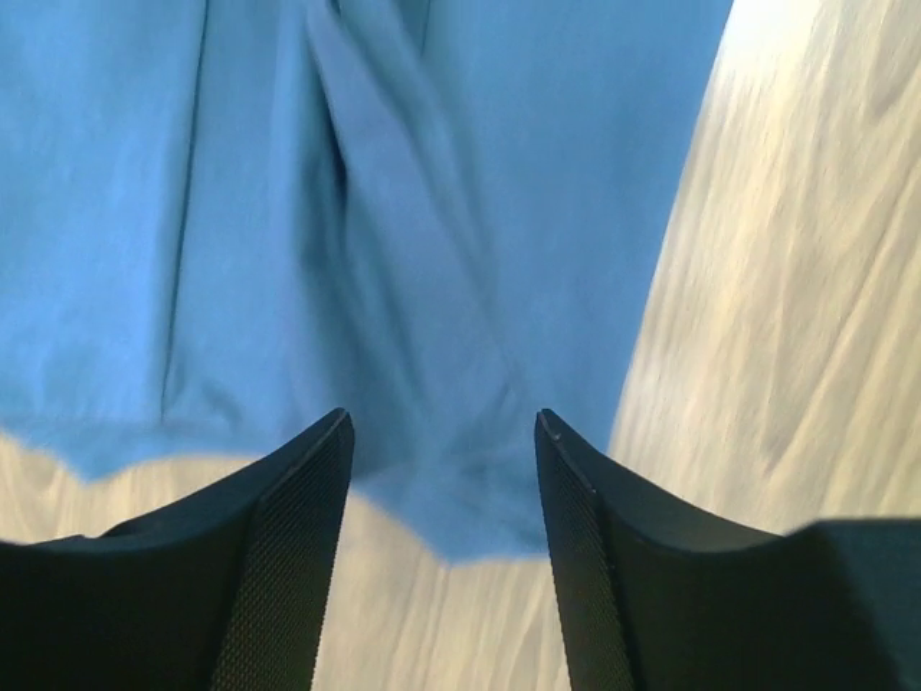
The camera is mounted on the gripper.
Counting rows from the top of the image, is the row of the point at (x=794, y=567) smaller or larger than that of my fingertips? larger
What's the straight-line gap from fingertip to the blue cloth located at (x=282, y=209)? 0.101 m
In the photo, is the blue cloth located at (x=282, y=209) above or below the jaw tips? above
